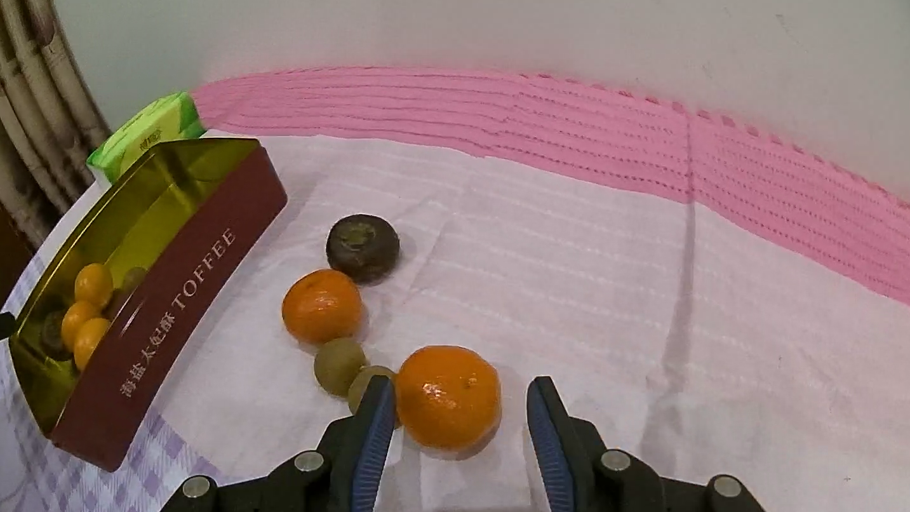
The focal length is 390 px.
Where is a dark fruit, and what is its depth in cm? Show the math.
Location: (362, 248)
Edge pixels: (331, 227), (395, 267)
Apparent size = sqrt((395 - 331)^2 + (267 - 227)^2) = 75 px
True size: about 4.1 cm
Depth = focal length * true size / apparent size = 390 * 4.1 / 75 = 21.3 cm
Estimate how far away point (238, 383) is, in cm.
17.3
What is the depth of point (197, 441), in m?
0.152
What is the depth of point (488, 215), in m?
0.228
